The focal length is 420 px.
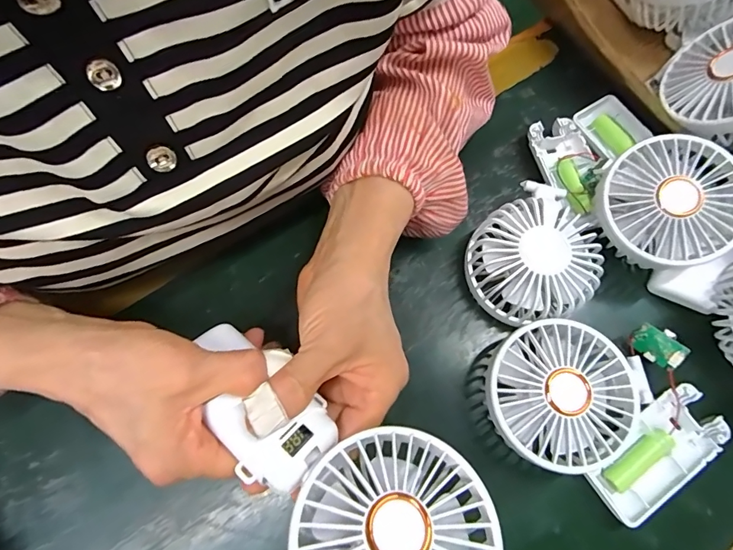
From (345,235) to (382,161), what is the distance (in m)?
0.05

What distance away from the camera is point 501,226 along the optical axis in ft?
0.91

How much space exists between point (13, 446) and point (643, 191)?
44.6 centimetres

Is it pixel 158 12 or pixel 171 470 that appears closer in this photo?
pixel 158 12

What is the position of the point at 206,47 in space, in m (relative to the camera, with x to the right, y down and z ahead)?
(-0.065, -0.093, 0.174)

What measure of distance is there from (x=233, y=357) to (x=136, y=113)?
115 millimetres

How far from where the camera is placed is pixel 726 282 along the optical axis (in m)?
0.27

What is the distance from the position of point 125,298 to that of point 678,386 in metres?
0.37

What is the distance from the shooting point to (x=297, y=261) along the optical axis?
0.32 m

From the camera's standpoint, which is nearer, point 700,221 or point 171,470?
point 171,470

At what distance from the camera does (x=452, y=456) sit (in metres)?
0.20

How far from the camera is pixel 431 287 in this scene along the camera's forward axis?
31.4 cm

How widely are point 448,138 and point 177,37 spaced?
6.06 inches

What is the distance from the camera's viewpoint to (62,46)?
0.517 ft

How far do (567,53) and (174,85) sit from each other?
0.34 metres

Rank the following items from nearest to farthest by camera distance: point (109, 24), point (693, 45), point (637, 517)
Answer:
point (109, 24), point (637, 517), point (693, 45)

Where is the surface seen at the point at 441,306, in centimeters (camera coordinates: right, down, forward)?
(5.5, 2.3, 31.0)

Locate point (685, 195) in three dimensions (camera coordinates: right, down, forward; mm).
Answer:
(206, -52, 265)

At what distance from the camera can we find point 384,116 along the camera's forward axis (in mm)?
257

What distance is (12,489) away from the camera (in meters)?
0.28

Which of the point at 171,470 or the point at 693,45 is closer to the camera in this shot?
the point at 171,470

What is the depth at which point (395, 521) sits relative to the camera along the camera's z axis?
176 millimetres

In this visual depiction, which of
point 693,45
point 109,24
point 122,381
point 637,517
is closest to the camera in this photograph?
point 109,24
